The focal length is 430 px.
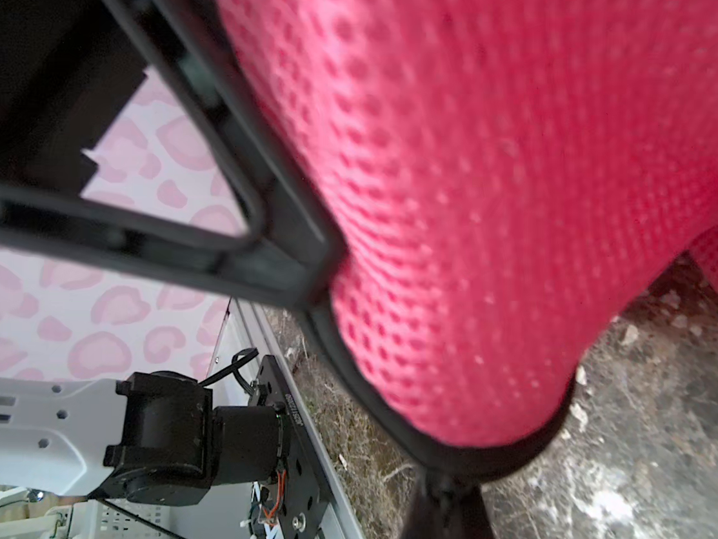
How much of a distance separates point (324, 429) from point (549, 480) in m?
0.235

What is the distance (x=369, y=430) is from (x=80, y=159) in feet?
0.939

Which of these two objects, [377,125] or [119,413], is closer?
[377,125]

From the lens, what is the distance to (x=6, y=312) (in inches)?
24.92

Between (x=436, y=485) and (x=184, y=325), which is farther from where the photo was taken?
(x=184, y=325)

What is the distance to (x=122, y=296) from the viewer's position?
2.212 feet

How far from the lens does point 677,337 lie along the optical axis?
0.506 ft

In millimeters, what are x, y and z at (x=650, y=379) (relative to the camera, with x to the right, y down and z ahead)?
(120, 43, 161)

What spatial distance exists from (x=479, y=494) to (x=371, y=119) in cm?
7.1

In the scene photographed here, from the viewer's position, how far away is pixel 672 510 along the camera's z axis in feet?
0.484

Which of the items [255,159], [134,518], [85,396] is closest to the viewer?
[255,159]

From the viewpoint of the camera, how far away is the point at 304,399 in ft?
1.446

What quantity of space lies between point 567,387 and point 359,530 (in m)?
0.300

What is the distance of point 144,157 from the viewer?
2.022 ft

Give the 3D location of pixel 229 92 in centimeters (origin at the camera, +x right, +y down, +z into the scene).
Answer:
(-1.7, -2.2, 6.1)

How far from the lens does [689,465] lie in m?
0.145

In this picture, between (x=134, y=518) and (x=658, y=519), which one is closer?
(x=658, y=519)

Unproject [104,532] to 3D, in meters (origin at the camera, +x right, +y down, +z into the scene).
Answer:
(-0.337, 0.334, 0.676)

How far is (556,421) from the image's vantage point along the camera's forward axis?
0.075 m

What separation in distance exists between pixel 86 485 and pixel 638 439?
34.5cm

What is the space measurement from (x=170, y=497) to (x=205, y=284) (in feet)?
1.231

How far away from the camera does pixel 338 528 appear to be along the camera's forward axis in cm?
34.8

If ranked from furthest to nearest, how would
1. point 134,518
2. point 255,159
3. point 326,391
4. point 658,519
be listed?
point 134,518 → point 326,391 → point 658,519 → point 255,159
